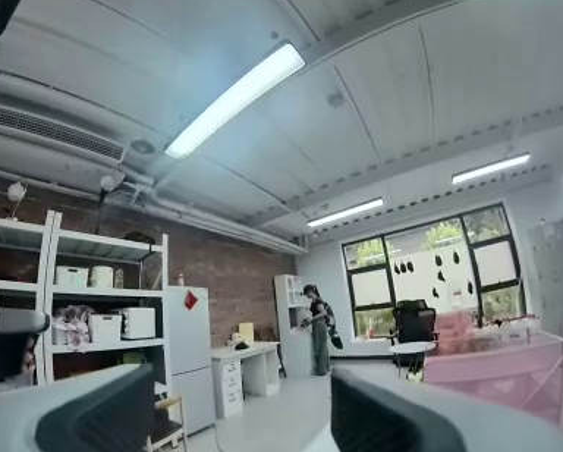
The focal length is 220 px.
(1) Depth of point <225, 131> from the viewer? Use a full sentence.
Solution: From where the picture was taken, point <225, 131> is about 207.8 cm away.
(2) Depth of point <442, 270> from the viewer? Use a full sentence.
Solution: From where the picture was taken, point <442, 270> is about 404.0 cm away.
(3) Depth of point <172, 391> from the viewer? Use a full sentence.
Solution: From where the picture was taken, point <172, 391> is about 142.3 cm away.
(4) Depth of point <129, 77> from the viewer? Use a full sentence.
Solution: From where the picture was taken, point <129, 77> is about 130.6 cm away.
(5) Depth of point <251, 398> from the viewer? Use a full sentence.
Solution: From where the picture was taken, point <251, 398> is about 249.6 cm away.
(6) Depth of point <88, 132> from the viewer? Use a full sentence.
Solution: From where the picture was taken, point <88, 132> is about 138.5 cm away.
